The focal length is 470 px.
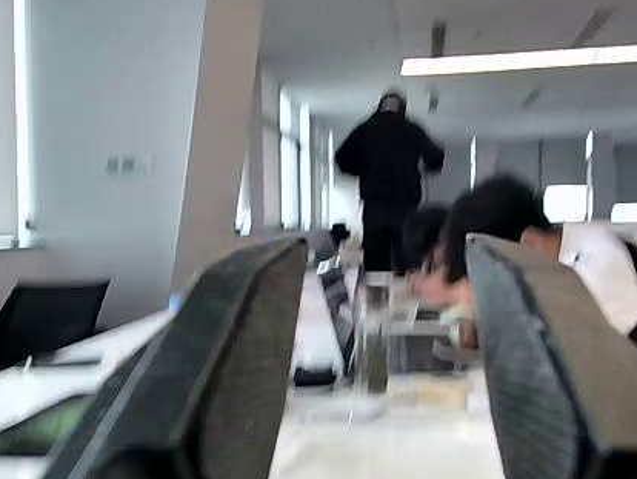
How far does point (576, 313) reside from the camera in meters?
0.061

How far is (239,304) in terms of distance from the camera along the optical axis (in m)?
0.070

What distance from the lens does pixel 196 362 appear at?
0.063 meters

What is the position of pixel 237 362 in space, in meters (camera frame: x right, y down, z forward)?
(-0.011, 0.017, 0.067)

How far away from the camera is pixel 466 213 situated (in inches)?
34.20

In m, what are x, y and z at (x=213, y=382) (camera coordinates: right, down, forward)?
(-0.013, 0.018, 0.062)

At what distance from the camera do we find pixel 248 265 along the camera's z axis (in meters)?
0.079

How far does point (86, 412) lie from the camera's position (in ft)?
0.199

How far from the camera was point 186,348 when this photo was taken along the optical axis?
2.53 inches

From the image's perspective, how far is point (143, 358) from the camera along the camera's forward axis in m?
0.064

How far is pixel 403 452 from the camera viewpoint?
0.590m

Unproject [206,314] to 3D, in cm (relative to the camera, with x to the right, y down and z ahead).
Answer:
(-1.6, 1.1, 6.9)
